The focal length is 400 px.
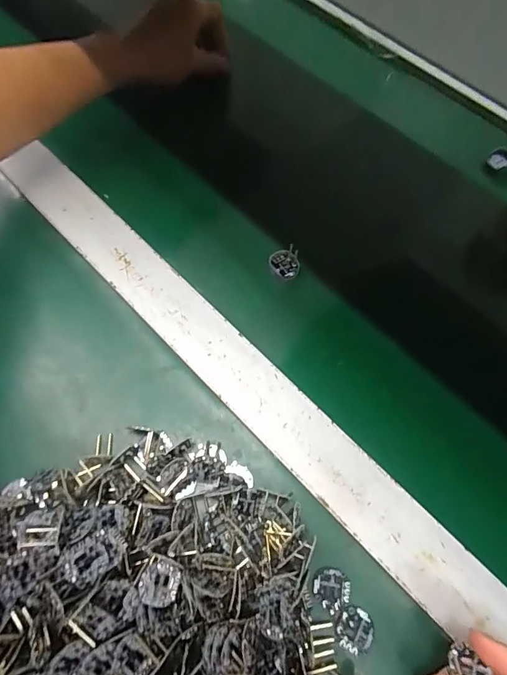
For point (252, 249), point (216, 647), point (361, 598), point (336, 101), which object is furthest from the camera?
point (336, 101)

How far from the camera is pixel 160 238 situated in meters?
0.41

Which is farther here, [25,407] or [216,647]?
[25,407]

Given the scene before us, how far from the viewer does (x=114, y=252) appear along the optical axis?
365mm

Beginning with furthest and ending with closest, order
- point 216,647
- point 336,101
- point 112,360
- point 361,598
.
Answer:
1. point 336,101
2. point 112,360
3. point 361,598
4. point 216,647

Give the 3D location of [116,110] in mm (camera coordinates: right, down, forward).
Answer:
(-147, -243, 434)

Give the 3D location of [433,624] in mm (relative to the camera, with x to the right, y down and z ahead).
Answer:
(114, 182, 247)

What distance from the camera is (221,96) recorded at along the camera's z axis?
506 millimetres

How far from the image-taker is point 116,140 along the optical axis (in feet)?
1.46

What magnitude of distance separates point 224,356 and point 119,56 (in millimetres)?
332

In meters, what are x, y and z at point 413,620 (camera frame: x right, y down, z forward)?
(0.102, 0.180, 0.248)

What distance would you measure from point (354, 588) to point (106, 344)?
0.841 feet

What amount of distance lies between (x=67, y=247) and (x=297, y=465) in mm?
281

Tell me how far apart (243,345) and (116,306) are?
0.12 meters

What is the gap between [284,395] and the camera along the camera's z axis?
1.019 feet

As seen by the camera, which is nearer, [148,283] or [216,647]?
[216,647]

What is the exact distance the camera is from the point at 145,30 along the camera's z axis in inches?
15.38

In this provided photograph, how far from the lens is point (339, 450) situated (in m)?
0.29

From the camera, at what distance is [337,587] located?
0.841 feet

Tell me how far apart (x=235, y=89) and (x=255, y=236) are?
0.24 meters

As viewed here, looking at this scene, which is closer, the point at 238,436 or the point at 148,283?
the point at 238,436

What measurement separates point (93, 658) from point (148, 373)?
0.18m

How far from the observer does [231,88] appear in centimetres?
49.6
